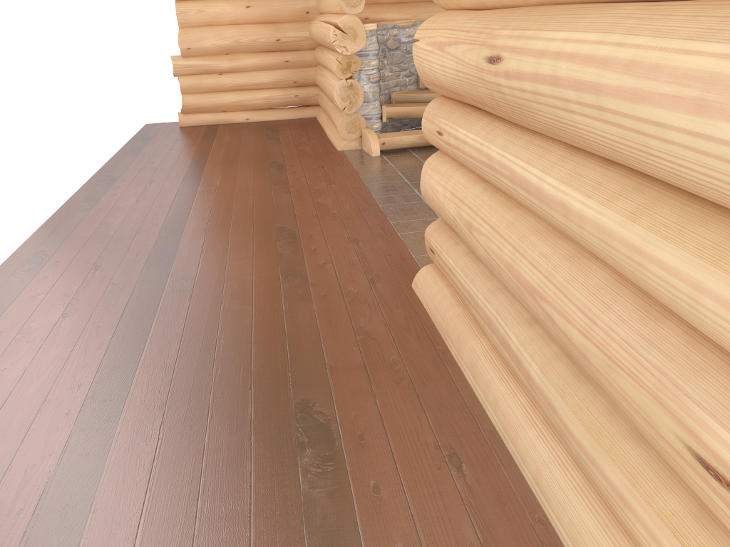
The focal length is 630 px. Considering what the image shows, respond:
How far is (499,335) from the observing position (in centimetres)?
275

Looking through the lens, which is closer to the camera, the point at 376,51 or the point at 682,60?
the point at 682,60

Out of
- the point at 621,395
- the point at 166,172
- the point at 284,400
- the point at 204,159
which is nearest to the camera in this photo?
the point at 621,395

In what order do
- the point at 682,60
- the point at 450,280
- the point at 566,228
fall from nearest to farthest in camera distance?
1. the point at 682,60
2. the point at 566,228
3. the point at 450,280

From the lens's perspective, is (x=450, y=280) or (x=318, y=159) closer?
(x=450, y=280)

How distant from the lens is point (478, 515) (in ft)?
7.24

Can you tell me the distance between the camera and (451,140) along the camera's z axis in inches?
124

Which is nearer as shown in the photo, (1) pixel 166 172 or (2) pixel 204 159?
(1) pixel 166 172

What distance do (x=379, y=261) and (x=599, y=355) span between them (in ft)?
9.13

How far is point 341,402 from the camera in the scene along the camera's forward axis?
114 inches

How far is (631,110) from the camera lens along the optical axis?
1510 millimetres

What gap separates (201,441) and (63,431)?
647 mm

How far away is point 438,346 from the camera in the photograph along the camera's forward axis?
10.9ft

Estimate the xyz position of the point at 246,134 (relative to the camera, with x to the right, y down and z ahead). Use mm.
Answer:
(-1820, -2137, 9696)

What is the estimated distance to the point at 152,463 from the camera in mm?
2557

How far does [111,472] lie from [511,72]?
2156 millimetres

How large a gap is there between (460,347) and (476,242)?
63 cm

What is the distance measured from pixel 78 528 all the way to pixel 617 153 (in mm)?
2163

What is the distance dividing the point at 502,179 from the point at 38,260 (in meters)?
3.86

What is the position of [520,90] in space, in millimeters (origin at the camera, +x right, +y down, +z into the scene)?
(532, -630, 2169)

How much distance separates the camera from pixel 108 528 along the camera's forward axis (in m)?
2.24

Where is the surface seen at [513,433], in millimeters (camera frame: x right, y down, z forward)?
(586, 631, 2494)

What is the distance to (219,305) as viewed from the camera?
3928 millimetres
